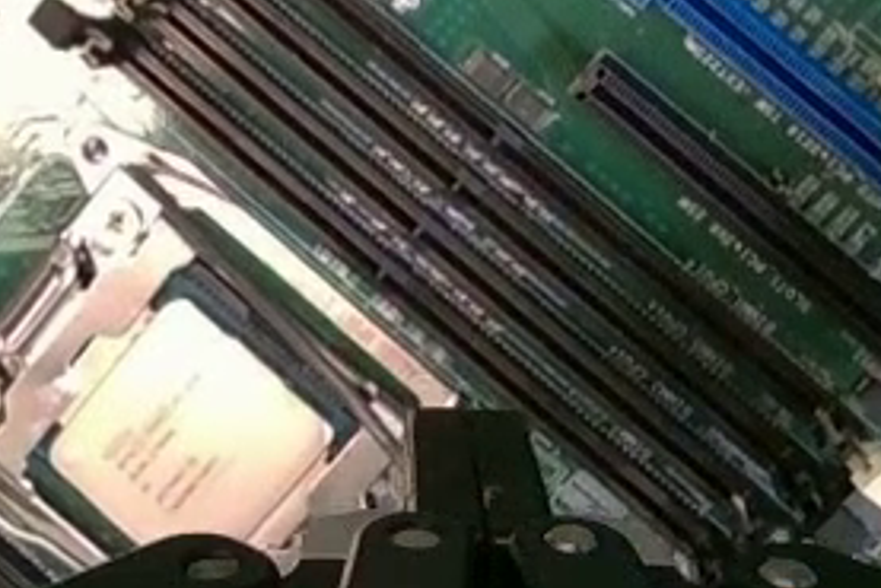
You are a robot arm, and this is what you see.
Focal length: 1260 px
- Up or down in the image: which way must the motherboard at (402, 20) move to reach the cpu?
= down
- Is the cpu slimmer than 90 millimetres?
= Yes.
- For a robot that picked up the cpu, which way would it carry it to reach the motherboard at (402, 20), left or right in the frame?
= right
